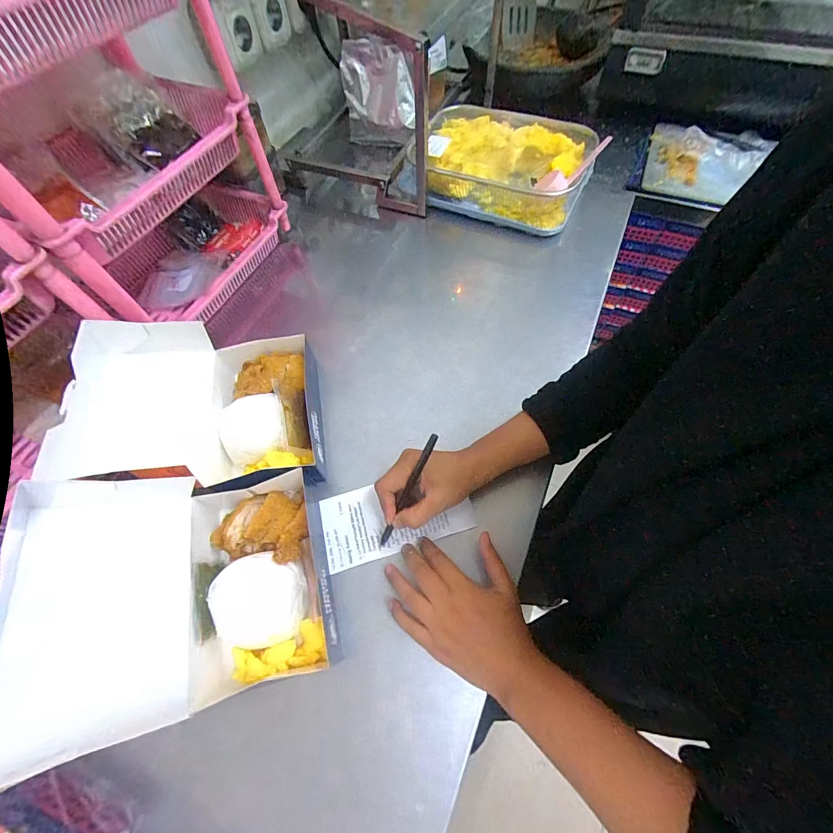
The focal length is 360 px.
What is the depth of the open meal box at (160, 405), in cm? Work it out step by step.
Opposite edges: (41, 443), (325, 458)
Physical span across the line of sight ≈ 31.2 cm
Span in the image = √((325 - 41)² + (458 - 443)²) = 284 px
Distance = focal length × physical span / span in the image = 360 × 31.2 / 284 = 39.5 cm
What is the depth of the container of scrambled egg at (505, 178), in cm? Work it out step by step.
Opposite edges: (427, 143), (585, 186)
Physical span across the line of sight ≈ 28.2 cm
Span in the image = √((585 - 427)² + (186 - 143)²) = 164 px
Distance = focal length × physical span / span in the image = 360 × 28.2 / 164 = 61.9 cm
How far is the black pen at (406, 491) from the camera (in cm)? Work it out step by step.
Opposite edges: (438, 439), (379, 544)
Physical span across the line of sight ≈ 11.8 cm
Span in the image = √((438 - 379)² + (544 - 439)²) = 120 px
Distance = focal length × physical span / span in the image = 360 × 11.8 / 120 = 35.4 cm
